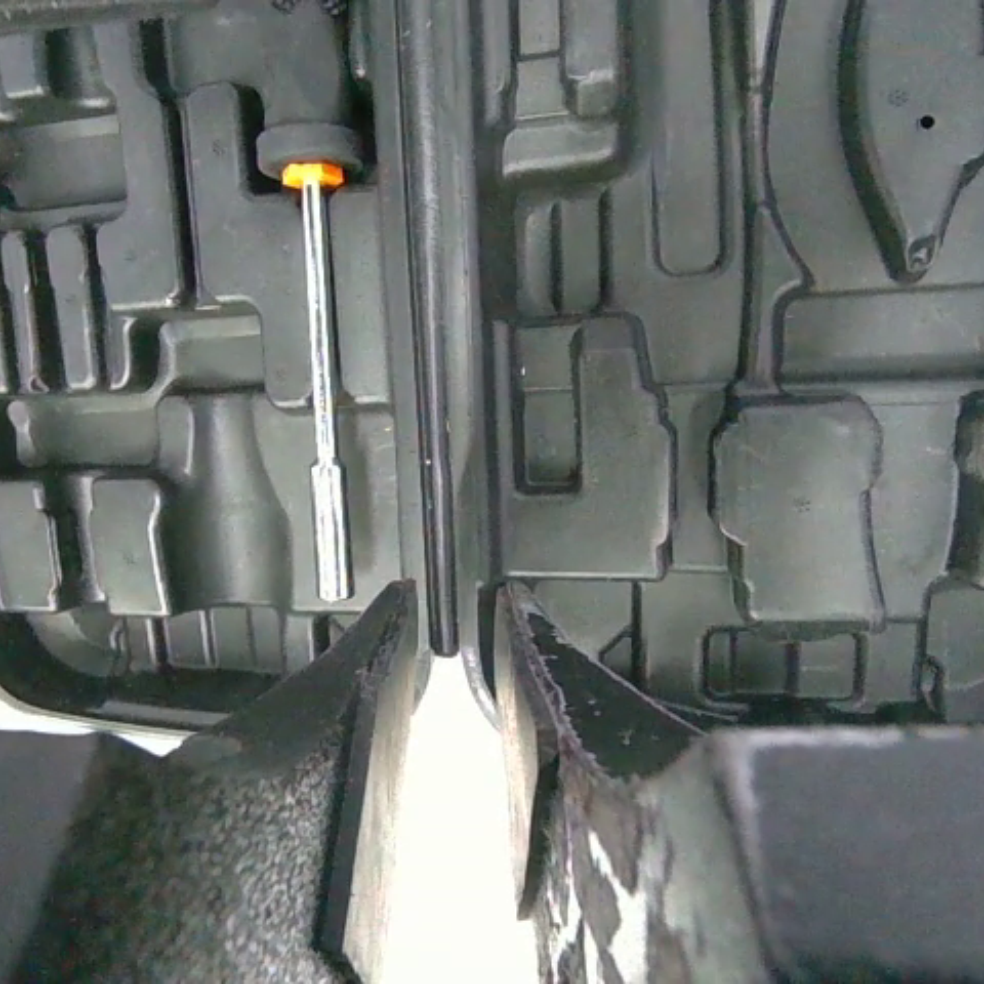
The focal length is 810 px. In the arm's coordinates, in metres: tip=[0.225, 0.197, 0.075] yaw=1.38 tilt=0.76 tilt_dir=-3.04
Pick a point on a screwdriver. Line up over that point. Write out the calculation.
Screwdriver: at (312, 179)
Where the gripper would land: (505, 551)
Gap right in the picture ≈ -0.045 m
Gap up in the picture ≈ 0.087 m
Picture right, in the arm's axes = (cos(yaw), sin(yaw)) = (cos(1.38), sin(1.38)) = (0.190, 0.982)
Picture up, in the arm's axes = (-sin(yaw), cos(yaw)) = (-0.982, 0.190)
Move = gap right · picture right + gap up · picture up = -0.045 · (0.190, 0.982) + 0.087 · (-0.982, 0.190) = (-0.094, -0.028) m
Goal = tip + move = (0.225, 0.197) + (-0.094, -0.028) = (0.131, 0.169) m
Length of the move = √((-0.094)² + (-0.028)²) = 0.098 m
Already lined up (within 0.02 m)? 0.098 ≥ 0.02, so no
